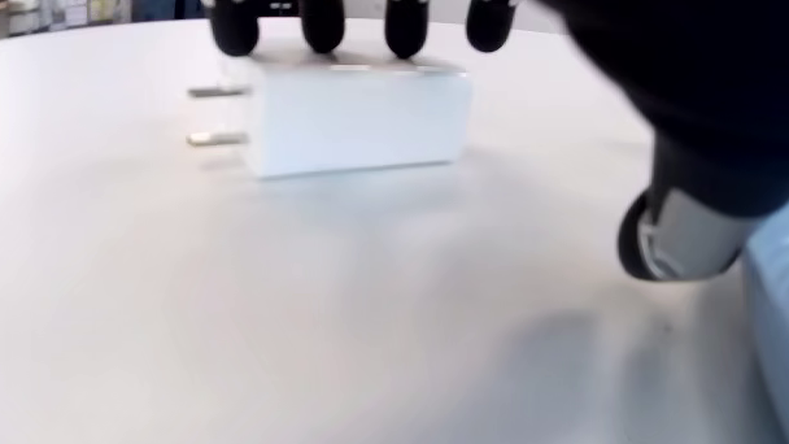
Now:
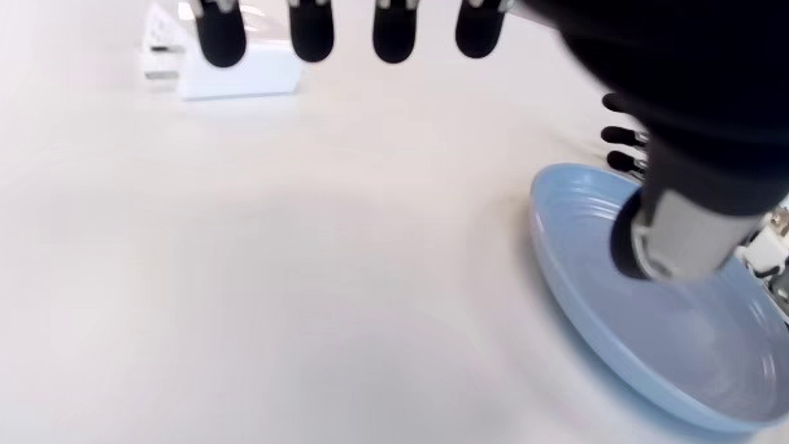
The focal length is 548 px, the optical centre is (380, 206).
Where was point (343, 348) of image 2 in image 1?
out of view
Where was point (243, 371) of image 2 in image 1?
out of view
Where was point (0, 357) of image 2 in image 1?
out of view
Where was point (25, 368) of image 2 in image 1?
out of view
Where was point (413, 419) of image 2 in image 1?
out of view
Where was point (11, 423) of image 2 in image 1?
out of view
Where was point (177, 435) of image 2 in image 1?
out of view
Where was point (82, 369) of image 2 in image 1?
out of view
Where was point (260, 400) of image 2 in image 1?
out of view
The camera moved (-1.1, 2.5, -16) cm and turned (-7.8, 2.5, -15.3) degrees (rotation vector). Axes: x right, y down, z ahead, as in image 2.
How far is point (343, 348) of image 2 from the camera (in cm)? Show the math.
Match in image 1: out of view, so can't triangulate
Depth by eye ≈ 15.1 cm
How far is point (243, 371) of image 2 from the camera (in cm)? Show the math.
Match in image 1: out of view, so can't triangulate
Depth by eye ≈ 13.2 cm
